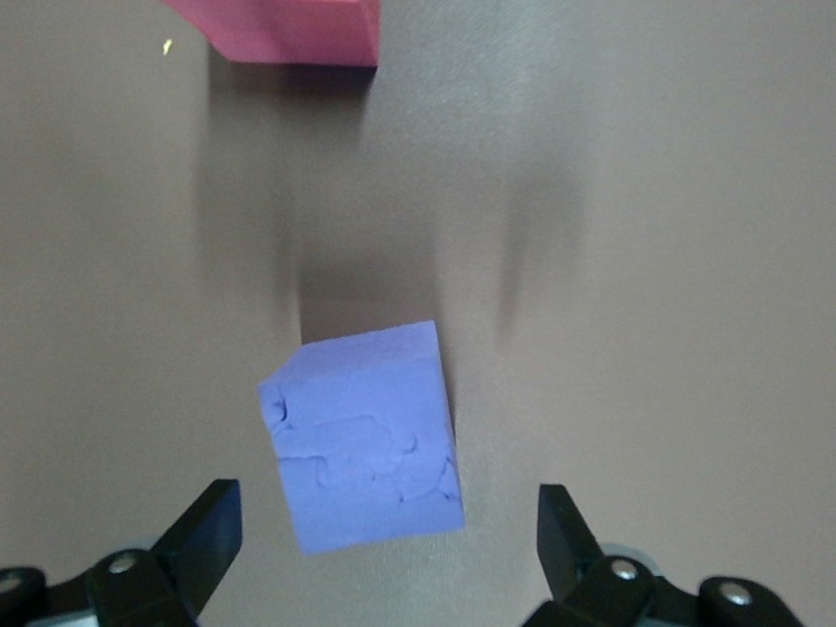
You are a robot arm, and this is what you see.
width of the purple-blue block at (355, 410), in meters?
0.058 meters
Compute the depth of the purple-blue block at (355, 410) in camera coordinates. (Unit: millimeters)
165 millimeters
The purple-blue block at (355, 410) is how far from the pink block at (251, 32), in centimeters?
13.0 centimeters
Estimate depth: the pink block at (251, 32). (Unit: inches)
6.6 inches
